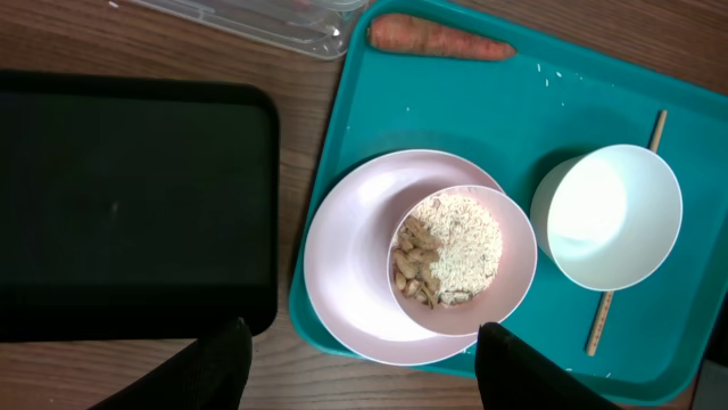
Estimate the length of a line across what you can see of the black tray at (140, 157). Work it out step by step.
True span ≈ 19.9 cm
Edge pixels: (139, 80), (139, 337)
Apparent span = 337 - 80 = 257 px
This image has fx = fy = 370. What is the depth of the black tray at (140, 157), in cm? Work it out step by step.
Depth = focal length * true span / apparent span = 370 * 19.9 / 257 = 28.6 cm
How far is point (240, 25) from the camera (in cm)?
28.0
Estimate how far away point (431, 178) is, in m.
0.306
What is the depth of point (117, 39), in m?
0.274
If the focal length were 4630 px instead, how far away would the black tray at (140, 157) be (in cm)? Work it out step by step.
Depth = focal length * true span / apparent span = 4630 * 19.9 / 257 = 358.5 cm
